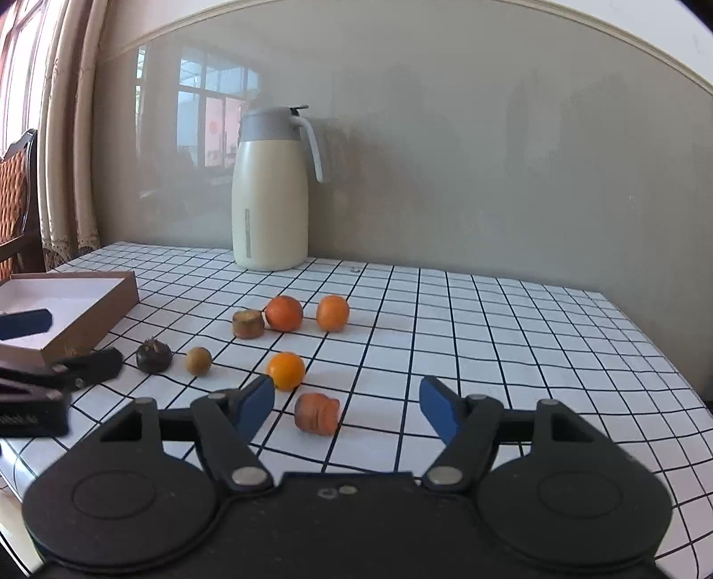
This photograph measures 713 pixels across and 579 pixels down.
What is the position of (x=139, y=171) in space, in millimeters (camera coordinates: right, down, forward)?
(-514, -326, 656)

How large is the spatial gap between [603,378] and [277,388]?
0.34 metres

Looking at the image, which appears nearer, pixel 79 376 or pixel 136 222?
pixel 79 376

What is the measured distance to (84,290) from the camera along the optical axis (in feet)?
1.29

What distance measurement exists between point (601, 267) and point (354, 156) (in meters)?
0.53

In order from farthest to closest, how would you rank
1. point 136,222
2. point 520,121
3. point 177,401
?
point 136,222 > point 520,121 > point 177,401

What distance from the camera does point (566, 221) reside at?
502 mm

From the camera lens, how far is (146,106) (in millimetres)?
589

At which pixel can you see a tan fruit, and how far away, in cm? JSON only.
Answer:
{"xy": [198, 360], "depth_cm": 27.4}

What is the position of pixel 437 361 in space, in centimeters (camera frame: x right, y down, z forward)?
(9.0, 5.9, 32.4)

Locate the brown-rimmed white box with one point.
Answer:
(81, 307)

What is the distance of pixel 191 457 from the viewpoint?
17.9 centimetres

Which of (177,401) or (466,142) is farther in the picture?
(466,142)

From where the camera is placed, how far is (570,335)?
374 mm

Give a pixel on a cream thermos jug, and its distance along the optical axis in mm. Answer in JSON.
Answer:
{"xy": [269, 191], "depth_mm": 488}

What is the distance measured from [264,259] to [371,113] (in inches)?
12.45

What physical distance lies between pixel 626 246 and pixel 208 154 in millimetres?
882

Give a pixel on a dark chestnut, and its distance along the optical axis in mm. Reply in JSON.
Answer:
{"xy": [154, 355], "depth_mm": 274}

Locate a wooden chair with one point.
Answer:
(18,197)

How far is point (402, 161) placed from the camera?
537mm

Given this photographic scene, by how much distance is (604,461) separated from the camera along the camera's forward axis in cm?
5.0

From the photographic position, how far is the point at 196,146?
605 millimetres
